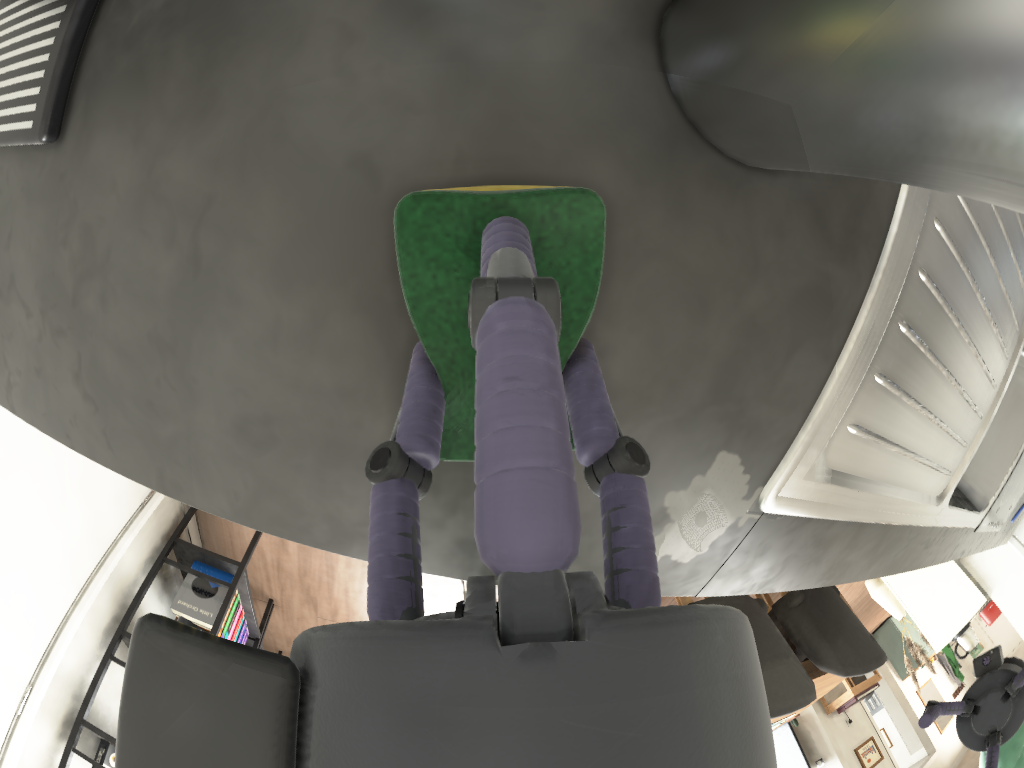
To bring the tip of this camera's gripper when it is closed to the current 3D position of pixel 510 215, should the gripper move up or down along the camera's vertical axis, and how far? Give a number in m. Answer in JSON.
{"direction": "up", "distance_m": 0.035}

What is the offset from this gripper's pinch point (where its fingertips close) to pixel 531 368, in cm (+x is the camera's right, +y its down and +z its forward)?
(0.5, 1.2, -7.2)

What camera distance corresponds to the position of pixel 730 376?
0.205 meters

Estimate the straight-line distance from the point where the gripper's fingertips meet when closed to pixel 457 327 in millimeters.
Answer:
16

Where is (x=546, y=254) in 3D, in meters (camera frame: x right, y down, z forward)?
(0.010, -0.039, 0.121)

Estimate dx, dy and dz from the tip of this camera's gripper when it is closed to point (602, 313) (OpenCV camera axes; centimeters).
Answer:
(4.3, -1.8, 5.3)

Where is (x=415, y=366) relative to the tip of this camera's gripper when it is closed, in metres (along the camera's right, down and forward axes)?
(-0.030, 0.009, 0.003)

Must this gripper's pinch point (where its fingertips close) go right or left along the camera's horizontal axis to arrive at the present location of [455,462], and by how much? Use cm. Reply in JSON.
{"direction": "left", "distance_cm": 2.7}

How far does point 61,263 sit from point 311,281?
0.606ft

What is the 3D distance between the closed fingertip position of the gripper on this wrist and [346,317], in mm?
84

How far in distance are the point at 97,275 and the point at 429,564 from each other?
10.65 inches

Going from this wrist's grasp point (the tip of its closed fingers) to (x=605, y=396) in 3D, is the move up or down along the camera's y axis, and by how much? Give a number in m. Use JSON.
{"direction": "down", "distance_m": 0.019}

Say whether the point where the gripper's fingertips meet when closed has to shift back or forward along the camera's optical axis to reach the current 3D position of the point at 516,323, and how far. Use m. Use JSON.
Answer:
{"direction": "back", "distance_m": 0.066}

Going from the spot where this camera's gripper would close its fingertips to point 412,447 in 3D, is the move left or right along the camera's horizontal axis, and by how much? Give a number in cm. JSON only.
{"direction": "left", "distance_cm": 2.5}

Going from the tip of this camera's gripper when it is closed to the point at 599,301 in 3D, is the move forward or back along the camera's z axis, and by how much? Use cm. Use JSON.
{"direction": "forward", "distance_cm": 5.1}

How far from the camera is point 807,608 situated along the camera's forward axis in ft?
3.748

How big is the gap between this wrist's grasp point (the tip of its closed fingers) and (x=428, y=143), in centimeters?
8.9

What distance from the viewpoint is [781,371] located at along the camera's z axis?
20.8cm

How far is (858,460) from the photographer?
0.859 feet

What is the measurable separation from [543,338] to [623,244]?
12.8 cm
